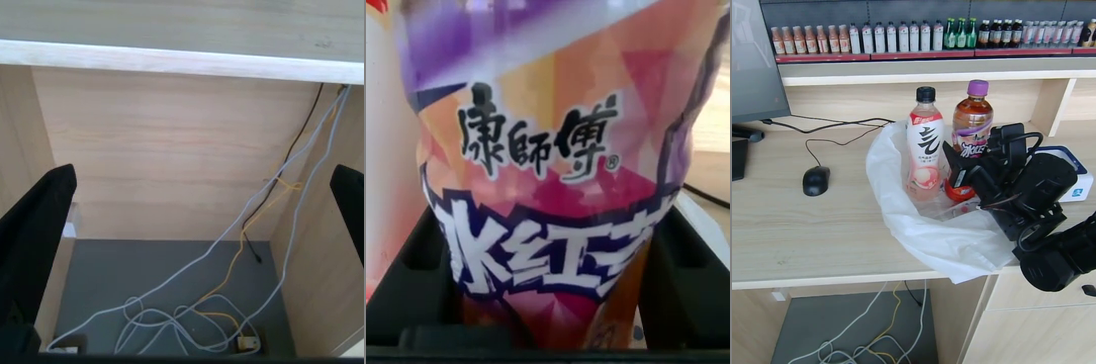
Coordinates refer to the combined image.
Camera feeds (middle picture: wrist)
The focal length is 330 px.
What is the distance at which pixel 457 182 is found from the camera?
6.1 centimetres

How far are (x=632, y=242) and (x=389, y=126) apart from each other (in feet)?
0.231

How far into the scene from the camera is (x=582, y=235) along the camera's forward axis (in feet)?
0.209

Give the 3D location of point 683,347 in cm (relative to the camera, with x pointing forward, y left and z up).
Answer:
(7.1, -2.8, -3.5)

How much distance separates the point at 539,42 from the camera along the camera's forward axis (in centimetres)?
4.7

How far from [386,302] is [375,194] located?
3.6cm

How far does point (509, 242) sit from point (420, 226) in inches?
1.56

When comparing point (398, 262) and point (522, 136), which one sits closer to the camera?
point (522, 136)

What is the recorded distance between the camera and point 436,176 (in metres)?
0.063

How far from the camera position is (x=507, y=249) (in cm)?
6.5

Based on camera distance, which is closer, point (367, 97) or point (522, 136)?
point (522, 136)

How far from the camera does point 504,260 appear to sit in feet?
0.219

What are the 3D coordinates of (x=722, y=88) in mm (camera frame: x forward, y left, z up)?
(365, -185, 100)

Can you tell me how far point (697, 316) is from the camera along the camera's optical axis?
7.0 centimetres

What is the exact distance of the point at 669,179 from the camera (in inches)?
2.57

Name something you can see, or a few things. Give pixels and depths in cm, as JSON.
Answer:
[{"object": "tea bottle", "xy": [567, 173], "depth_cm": 5.8}]

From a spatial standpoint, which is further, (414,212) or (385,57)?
(414,212)

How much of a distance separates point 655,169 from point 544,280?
0.104ft
